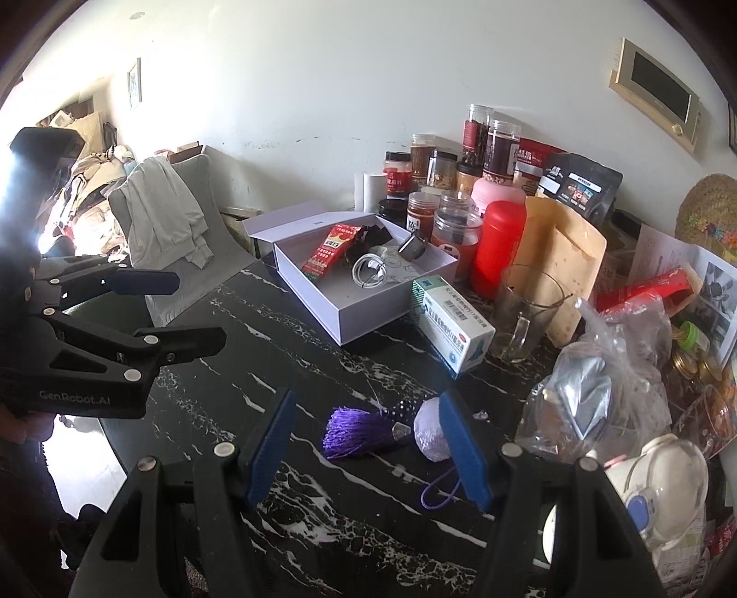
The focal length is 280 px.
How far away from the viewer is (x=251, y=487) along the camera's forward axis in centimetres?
6.3

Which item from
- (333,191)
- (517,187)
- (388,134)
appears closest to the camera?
(517,187)

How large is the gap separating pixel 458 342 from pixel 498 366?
0.092 metres

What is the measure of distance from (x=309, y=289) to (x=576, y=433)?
0.361 metres

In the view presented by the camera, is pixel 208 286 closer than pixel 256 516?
No

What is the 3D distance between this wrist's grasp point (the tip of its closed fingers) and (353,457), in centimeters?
16.6

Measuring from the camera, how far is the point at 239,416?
28.5 centimetres

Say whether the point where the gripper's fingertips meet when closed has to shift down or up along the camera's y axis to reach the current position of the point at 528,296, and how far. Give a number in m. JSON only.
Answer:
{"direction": "up", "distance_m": 0.067}

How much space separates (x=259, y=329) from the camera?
389 mm

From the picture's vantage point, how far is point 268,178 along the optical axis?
876mm

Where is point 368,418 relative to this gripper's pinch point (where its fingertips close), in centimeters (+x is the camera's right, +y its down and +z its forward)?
(0.0, 6.0, 13.3)

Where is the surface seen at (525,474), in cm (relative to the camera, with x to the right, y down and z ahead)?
(4.4, 4.4, 6.1)

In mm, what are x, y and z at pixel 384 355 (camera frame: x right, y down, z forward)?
(23, 48, 360)

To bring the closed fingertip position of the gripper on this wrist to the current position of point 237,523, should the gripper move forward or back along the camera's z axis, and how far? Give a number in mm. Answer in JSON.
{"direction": "back", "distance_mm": 82}

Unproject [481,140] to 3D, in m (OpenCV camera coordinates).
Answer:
(0.232, -0.361, 0.458)

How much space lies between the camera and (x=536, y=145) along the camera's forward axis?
1.367ft

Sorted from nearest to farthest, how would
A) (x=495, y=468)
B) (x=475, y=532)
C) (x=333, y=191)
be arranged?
(x=495, y=468) < (x=475, y=532) < (x=333, y=191)

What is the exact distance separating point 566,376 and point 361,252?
0.364m

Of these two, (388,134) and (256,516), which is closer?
(256,516)

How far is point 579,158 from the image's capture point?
293 millimetres

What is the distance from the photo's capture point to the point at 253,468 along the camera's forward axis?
0.068m

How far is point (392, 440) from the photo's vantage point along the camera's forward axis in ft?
0.839

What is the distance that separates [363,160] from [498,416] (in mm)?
678

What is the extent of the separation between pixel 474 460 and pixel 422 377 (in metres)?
0.263

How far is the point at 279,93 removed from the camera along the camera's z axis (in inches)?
25.44

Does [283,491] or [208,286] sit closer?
[283,491]

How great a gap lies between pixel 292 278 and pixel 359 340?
15.6 cm
